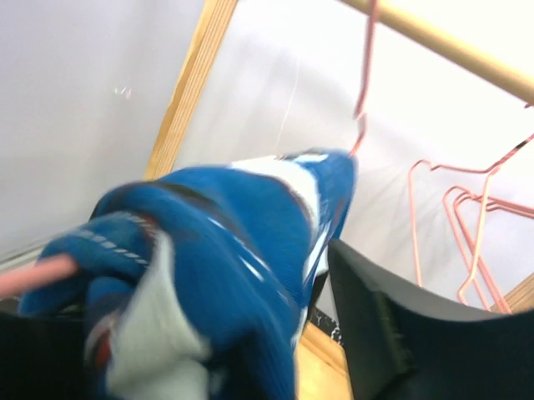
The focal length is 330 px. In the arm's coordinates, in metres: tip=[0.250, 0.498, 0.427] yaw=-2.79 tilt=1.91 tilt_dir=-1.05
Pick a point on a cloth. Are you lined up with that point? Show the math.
Cloth: at (201, 258)
Going straight down, the gripper lands at: (266, 246)
Offset right in the picture: about -0.030 m
Offset up in the picture: about -0.061 m
Picture right, in the arm's axes = (cos(yaw), sin(yaw)) = (cos(-2.79), sin(-2.79)) = (-0.939, -0.344)
Picture up, in the arm's axes = (-sin(yaw), cos(yaw)) = (0.344, -0.939)
Move = offset right * picture right + offset up * picture up = -0.030 * (-0.939, -0.344) + (-0.061) * (0.344, -0.939) = (0.007, 0.068) m
New position = tip + move = (0.250, 0.498) + (0.007, 0.068) = (0.257, 0.566) m
Length of the move = sqrt(0.007^2 + 0.068^2) = 0.068 m
Lined up (within 0.02 m)? 0.068 >= 0.02, so no
